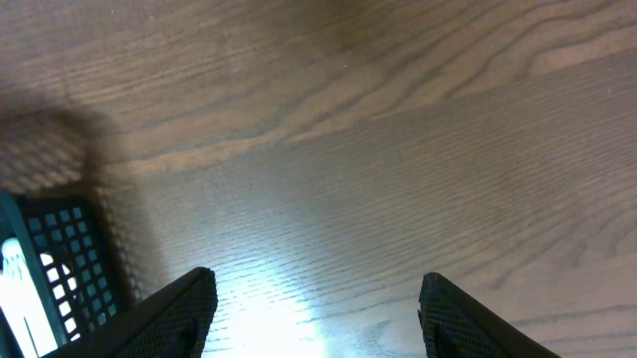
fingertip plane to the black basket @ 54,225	12.2 cm
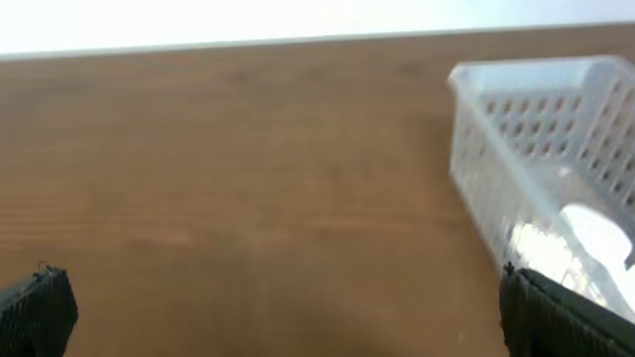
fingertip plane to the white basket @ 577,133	24.9 cm
